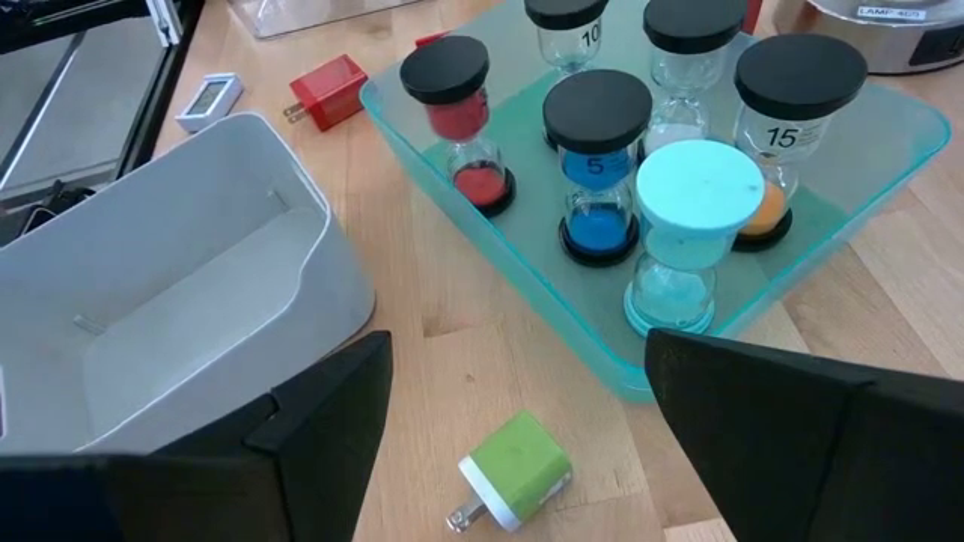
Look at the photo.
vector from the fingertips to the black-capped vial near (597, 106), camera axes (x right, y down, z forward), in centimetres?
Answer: (3.9, -8.9, 10.1)
